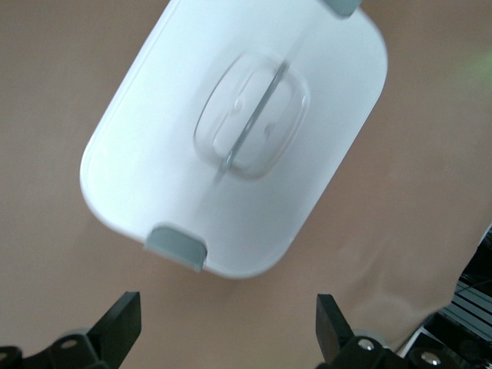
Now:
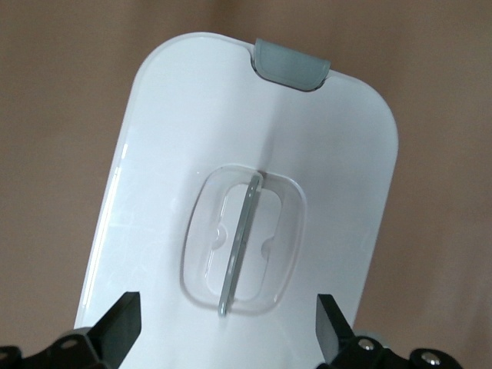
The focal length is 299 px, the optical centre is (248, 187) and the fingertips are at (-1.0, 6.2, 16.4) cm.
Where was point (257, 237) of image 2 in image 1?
[265, 118]
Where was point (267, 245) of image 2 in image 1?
[268, 128]
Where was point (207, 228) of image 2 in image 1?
[228, 97]
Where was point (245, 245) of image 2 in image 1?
[254, 121]
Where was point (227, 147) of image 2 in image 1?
[266, 33]
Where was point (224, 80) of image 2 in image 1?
out of view
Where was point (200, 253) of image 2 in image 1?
[215, 116]
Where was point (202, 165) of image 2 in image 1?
[241, 40]
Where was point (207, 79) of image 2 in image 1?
out of view
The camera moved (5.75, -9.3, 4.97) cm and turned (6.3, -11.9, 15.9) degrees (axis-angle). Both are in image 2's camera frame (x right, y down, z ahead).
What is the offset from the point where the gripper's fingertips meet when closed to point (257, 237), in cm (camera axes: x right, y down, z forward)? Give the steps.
Same point in image 1: (265, 118)
Lens distortion: small
Without the rotation = (265, 118) rotated by (-6.3, 11.9, -15.9) degrees = (312, 140)
Disparity in y = 140 - 237 = -97 px
Pixels from centre = 140 - 187 = -47 px
Depth = (focal length * move down - pixels from centre * move ahead) / disparity = (299 * (-9.3) - (-47) * 4.97) / (-97) = (-2780.7 - (-233.59)) / (-97) = -2547.11 / (-97) = 26.3 cm
Right of the camera = (x - centre x) * depth / focal length = (257 - 248) * 26.3 / 299 = 0.8 cm
Down from the camera = (y - centre y) * depth / focal length = (237 - 187) * 26.3 / 299 = 4.4 cm
From the fingertips = (right, down, depth) - fingertips = (0.8, 4.4, 26.3) - (-1.0, 6.2, 16.4) = (1.8, -1.8, 9.9) cm
If I closed now, would that point be between the fingertips? no
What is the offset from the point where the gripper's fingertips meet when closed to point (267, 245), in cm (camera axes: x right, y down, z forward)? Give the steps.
Same point in image 1: (268, 128)
Lens distortion: small
Without the rotation = (268, 128) rotated by (-6.3, 11.9, -15.9) degrees = (318, 148)
Disparity in y = 148 - 245 = -97 px
Pixels from centre = 148 - 187 = -39 px
Depth = (focal length * move down - pixels from centre * move ahead) / disparity = (299 * (-9.3) - (-39) * 4.97) / (-97) = (-2780.7 - (-193.83)) / (-97) = -2586.87 / (-97) = 26.7 cm
Right of the camera = (x - centre x) * depth / focal length = (267 - 248) * 26.7 / 299 = 1.7 cm
Down from the camera = (y - centre y) * depth / focal length = (245 - 187) * 26.7 / 299 = 5.2 cm
From the fingertips = (right, down, depth) - fingertips = (1.7, 5.2, 26.7) - (-1.0, 6.2, 16.4) = (2.7, -1.0, 10.3) cm
If I closed now, would that point be between the fingertips? no
